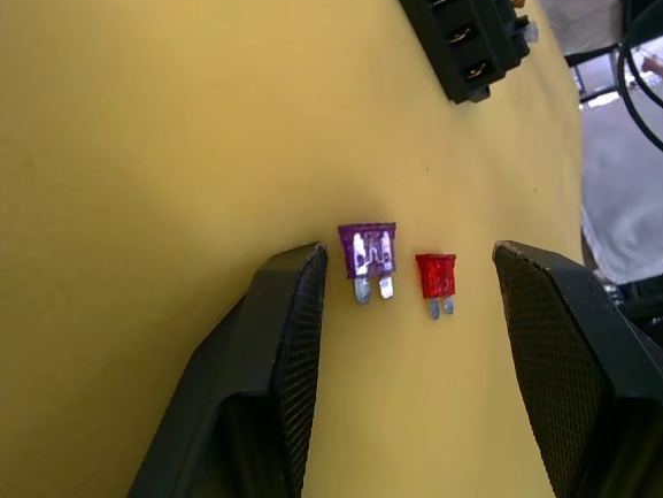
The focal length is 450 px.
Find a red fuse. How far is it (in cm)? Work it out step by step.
Pixel: (436, 278)
Opposite edges: (436, 254), (436, 319)
Apparent span = 319 − 254 = 65 px
Actual span ≈ 1.8 cm
Depth = focal length × actual span / apparent span = 450 × 1.8 / 65 = 12.5 cm
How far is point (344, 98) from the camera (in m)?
0.122
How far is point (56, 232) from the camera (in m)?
0.060
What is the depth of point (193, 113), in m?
0.082
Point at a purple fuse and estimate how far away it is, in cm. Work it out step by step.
Pixel: (368, 257)
Opposite edges: (366, 223), (369, 299)
Apparent span = √((369 − 366)² + (299 − 223)²) = 76 px
Actual span ≈ 1.9 cm
Depth = focal length × actual span / apparent span = 450 × 1.9 / 76 = 11.2 cm
